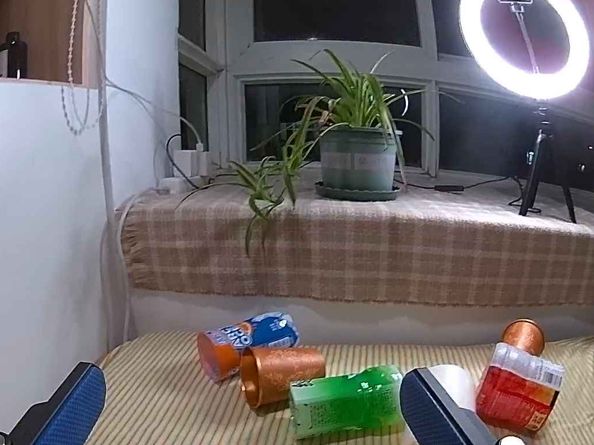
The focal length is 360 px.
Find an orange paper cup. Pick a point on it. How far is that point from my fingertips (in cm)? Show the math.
Where the fingertips would meet: pixel (248, 361), depth ≈ 13.1 cm
Orange paper cup: pixel (268, 370), depth ≈ 36.0 cm
Forward = object depth - fingertip depth = 36.0 - 13.1 = 22.9 cm
Right of the fingertips ≈ 2.1 cm
Down from the fingertips ≈ 7.1 cm
Straight-line distance = sqrt(forward^2 + right^2 + down^2) = sqrt(22.9^2 + 2.1^2 + 7.1^2) = 24.1 cm
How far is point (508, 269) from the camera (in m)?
0.43
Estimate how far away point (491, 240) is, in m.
0.42
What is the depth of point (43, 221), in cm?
39.0
